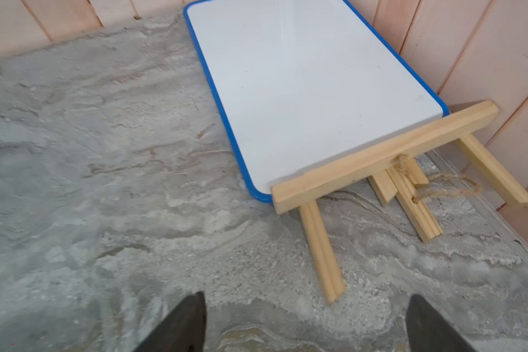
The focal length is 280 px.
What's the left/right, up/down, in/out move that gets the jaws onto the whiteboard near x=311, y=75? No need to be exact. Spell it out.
Zero centimetres right, then one centimetre up, then twenty-six centimetres forward.
